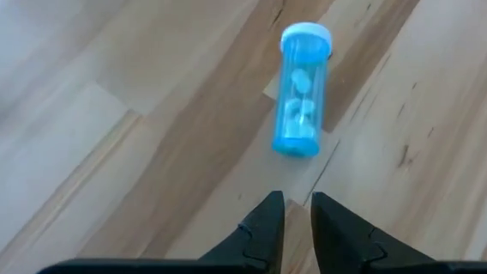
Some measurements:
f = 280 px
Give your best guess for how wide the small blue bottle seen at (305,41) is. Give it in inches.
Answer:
Somewhere near 0.9 in.
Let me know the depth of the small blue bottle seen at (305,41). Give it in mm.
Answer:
The camera is 140 mm from the small blue bottle seen at (305,41).
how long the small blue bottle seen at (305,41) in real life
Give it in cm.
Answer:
Looks like 6.6 cm.
